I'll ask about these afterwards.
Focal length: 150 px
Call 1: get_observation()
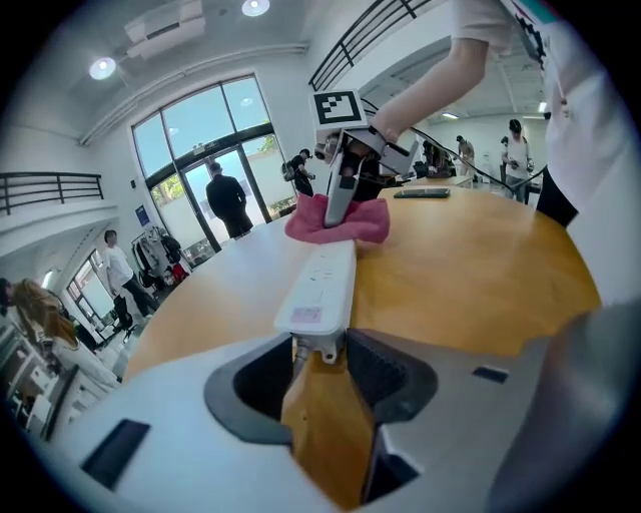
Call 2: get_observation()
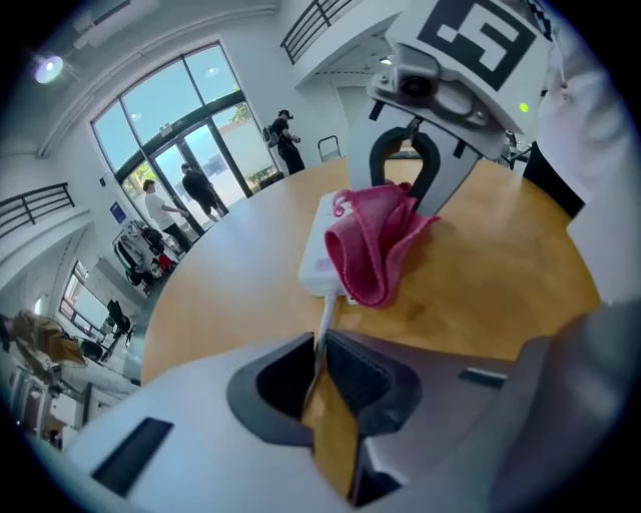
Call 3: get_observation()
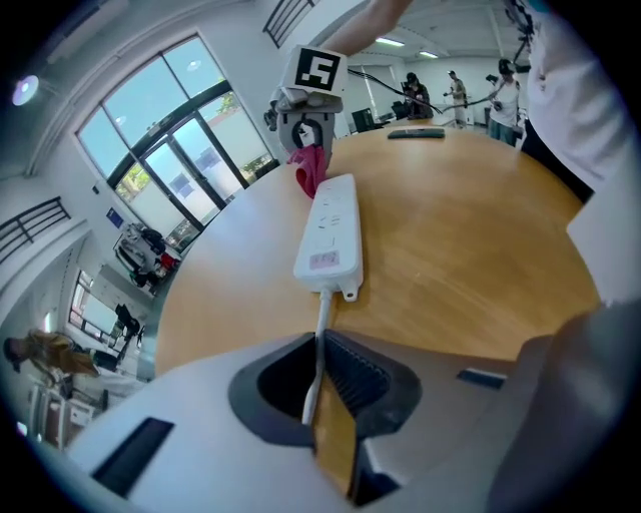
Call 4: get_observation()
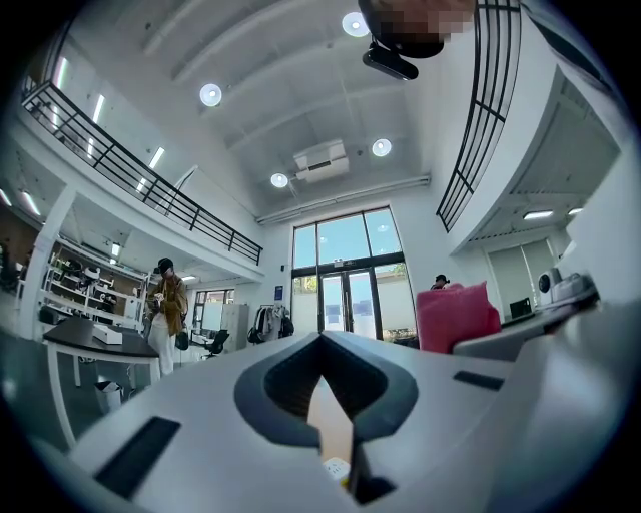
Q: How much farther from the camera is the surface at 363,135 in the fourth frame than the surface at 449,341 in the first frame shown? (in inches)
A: 135.7 inches.
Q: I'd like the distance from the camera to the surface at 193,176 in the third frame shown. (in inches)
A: 102.9 inches.
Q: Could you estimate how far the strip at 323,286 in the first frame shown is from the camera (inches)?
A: 5.0 inches.
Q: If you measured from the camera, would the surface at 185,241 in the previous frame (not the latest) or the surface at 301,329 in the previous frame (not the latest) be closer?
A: The surface at 301,329 in the previous frame (not the latest).
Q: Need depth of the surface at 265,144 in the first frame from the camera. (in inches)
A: 132.2 inches.
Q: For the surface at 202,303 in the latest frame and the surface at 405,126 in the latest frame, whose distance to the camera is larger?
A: The surface at 202,303 in the latest frame.
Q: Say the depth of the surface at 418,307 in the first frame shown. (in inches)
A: 4.7 inches.
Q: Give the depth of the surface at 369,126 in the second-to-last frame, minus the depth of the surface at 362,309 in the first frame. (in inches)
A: 117.8 inches.
